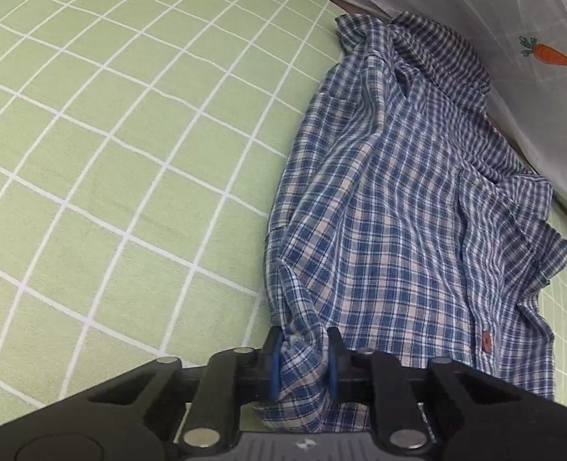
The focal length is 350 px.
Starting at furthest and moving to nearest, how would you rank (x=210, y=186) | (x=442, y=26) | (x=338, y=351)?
(x=442, y=26), (x=210, y=186), (x=338, y=351)

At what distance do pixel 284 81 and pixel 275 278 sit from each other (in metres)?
0.167

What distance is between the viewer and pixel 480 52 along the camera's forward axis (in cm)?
33.9

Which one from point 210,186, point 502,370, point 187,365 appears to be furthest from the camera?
point 502,370

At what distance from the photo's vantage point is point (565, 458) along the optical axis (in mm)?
37

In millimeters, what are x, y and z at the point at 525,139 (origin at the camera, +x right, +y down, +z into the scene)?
(346, -138, 405)

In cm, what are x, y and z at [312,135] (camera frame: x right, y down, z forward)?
(1.9, -6.3, 22.5)

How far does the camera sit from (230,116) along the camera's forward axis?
219 mm

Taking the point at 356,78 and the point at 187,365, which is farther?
the point at 356,78

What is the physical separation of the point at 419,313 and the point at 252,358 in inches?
4.77

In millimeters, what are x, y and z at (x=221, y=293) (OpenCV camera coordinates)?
(-32, 32, 175)

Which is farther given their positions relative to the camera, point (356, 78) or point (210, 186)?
point (356, 78)

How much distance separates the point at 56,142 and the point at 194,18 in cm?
15.6

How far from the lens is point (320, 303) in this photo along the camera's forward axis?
0.551ft

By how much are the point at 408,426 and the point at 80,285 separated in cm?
14.9

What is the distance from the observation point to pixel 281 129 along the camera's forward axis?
23.4 cm

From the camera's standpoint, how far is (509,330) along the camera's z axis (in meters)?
0.253

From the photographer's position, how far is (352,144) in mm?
207

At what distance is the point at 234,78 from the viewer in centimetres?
23.3

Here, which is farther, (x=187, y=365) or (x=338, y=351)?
(x=187, y=365)

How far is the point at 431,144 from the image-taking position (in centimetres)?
27.3

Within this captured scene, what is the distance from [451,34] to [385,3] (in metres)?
0.087

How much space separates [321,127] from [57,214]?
0.173 meters
